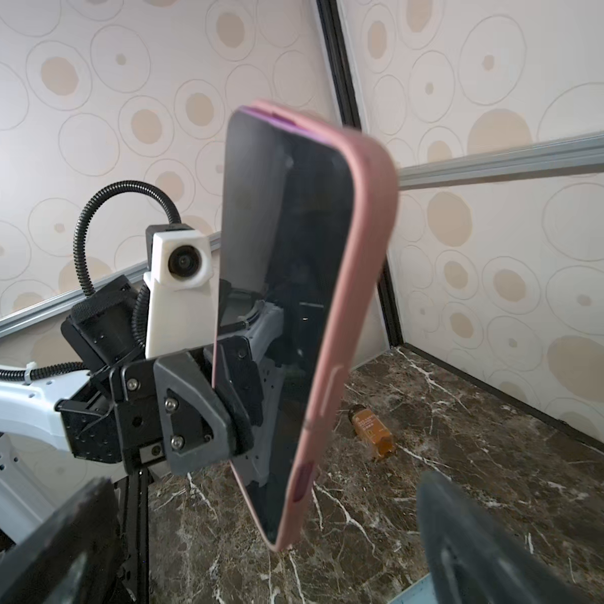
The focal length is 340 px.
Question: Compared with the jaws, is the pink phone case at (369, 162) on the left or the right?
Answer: right

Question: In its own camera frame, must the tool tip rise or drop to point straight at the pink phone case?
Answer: up

